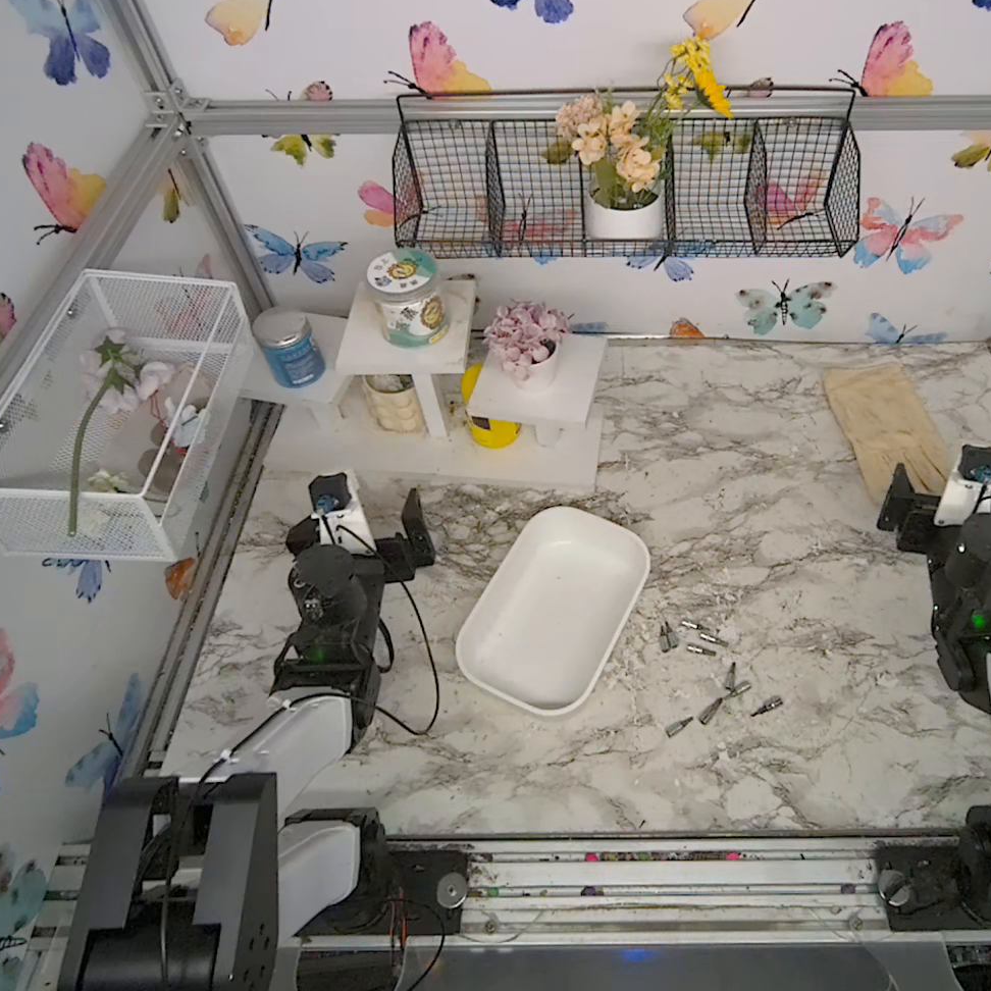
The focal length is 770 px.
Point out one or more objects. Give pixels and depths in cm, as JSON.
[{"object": "artificial flower stem", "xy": [121, 382], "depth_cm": 75.9}, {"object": "white wire mesh basket", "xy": [110, 414], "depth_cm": 75.7}, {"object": "green lidded jar", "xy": [411, 311], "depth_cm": 86.5}, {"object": "yellow round object", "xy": [496, 435], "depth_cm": 105.9}, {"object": "blue tin can", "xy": [295, 355], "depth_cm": 92.4}, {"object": "beige jar under shelf", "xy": [395, 405], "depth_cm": 105.9}]
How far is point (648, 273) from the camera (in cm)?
118.5
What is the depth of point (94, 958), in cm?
40.7
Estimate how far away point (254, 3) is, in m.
0.874
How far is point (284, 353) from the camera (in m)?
0.918
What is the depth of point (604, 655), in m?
0.845
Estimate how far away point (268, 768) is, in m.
0.491
